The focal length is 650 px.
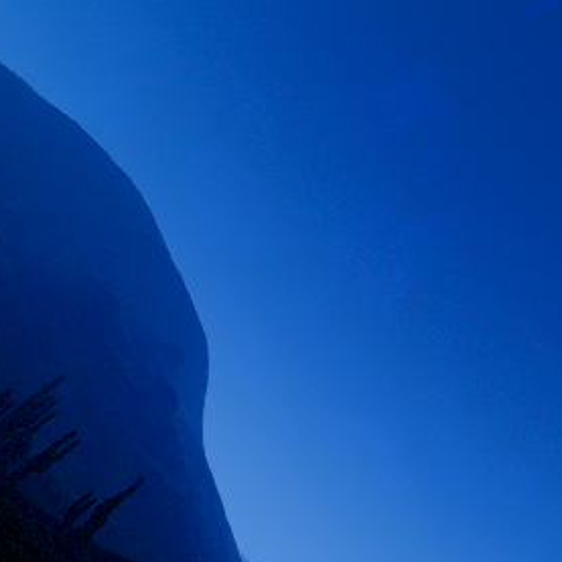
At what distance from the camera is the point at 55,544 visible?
26.5 metres

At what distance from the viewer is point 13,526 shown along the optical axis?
62.4 feet

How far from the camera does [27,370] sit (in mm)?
71319

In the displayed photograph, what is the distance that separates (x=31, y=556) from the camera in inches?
632

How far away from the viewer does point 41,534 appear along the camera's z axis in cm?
2707

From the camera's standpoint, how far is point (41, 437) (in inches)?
2637

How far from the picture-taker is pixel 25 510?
2852 cm
